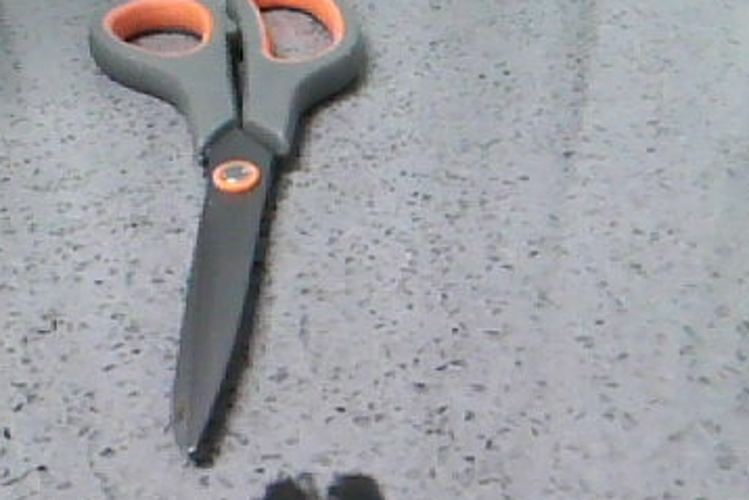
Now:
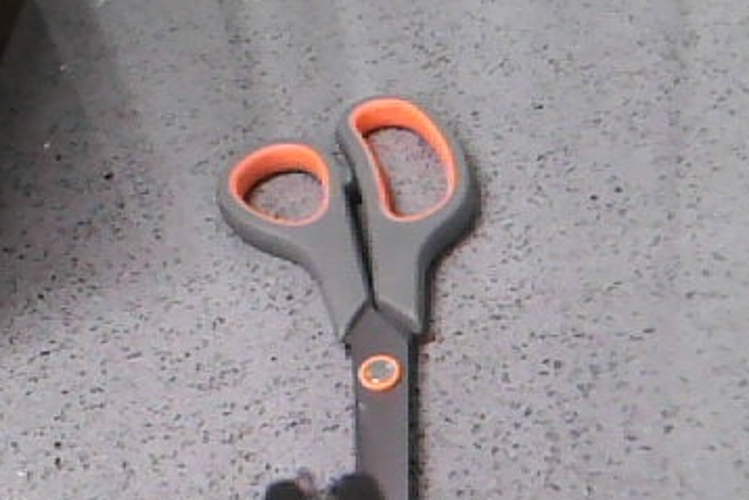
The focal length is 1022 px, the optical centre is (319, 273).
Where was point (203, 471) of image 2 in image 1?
[22, 256]
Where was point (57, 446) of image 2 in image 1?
out of view
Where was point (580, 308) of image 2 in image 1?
[456, 156]
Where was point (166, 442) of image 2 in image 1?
out of view
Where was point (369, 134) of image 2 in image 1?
[260, 7]
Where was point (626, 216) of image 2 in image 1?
[512, 92]
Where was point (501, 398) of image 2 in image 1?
[362, 219]
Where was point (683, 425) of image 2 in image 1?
[548, 252]
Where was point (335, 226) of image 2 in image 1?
[210, 61]
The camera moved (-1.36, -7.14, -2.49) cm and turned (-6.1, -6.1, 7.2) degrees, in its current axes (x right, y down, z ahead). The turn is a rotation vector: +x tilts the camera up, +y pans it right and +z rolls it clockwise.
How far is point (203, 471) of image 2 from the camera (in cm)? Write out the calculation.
Same point in image 1: (22, 256)
Lens distortion: small
Corrected for the turn = (22, 256) rotated by (6.1, 6.1, -7.2) degrees = (129, 179)
Disparity in y = 179 - 471 = -292 px
Pixels from centre = 179 - 273 = -94 px
Depth = (focal length * move down - pixels from centre * move ahead) / disparity = (1022 * (-7.14) - (-94) * (-2.49)) / (-292) = (-7297.08 - 234.06) / (-292) = -7531.14 / (-292) = 25.8 cm
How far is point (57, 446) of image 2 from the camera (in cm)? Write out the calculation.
Same point in image 1: out of view, so can't triangulate
Depth by eye: about 27.2 cm
